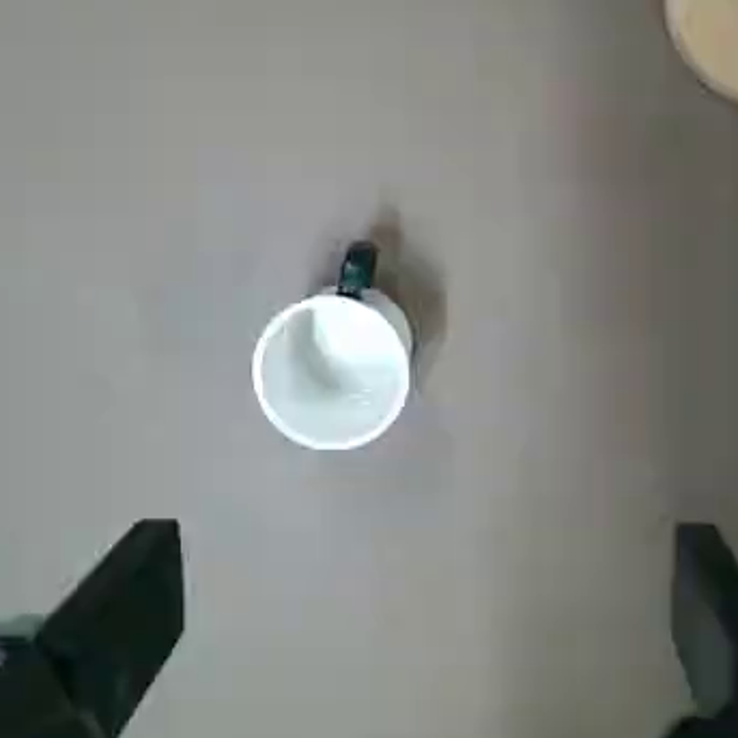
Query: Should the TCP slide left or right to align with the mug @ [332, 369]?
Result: left
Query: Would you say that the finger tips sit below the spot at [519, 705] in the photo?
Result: no
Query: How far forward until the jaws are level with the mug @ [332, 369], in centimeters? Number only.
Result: 43.0
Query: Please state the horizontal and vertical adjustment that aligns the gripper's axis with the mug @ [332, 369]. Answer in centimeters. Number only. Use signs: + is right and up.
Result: -10.2, -8.0
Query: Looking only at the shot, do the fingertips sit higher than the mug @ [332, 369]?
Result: no
